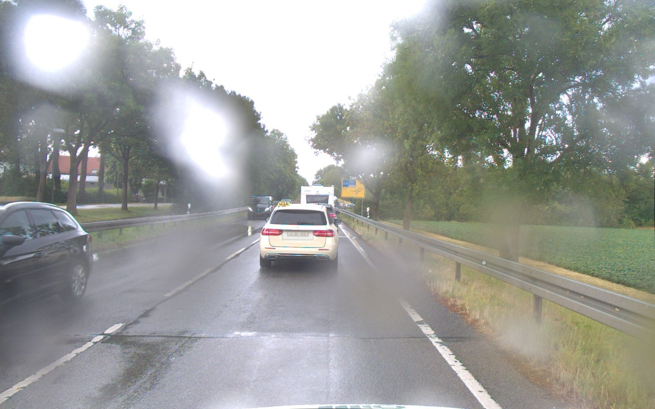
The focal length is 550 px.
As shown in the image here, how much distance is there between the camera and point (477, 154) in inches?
668

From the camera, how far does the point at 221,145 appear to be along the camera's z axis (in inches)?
1731

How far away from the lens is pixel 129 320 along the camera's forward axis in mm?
7067

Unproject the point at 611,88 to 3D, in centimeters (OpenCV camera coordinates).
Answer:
(665, -255, 1313)

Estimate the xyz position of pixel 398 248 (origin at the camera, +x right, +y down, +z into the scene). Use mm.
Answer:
(2187, 1482, 18187)

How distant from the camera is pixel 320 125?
52191mm

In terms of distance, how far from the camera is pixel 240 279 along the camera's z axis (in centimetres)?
1126

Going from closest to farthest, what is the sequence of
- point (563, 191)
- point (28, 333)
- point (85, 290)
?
point (28, 333) < point (85, 290) < point (563, 191)

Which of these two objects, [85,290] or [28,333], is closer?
[28,333]

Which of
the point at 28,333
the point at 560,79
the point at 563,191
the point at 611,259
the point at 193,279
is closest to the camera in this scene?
the point at 28,333

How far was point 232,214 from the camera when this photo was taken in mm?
49246

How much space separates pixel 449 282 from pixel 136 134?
3221cm

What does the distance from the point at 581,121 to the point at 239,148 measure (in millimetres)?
37456

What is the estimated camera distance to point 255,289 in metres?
9.81

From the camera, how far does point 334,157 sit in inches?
2036

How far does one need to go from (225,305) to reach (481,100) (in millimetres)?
9842

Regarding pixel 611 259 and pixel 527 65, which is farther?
pixel 611 259

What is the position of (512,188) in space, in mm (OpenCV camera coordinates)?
(4308, -278, 13183)

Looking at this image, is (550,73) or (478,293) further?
(550,73)

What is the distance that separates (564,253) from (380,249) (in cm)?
1642

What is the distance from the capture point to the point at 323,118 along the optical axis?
2142 inches

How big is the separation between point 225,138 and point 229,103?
3190mm

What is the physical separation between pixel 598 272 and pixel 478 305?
18.1m
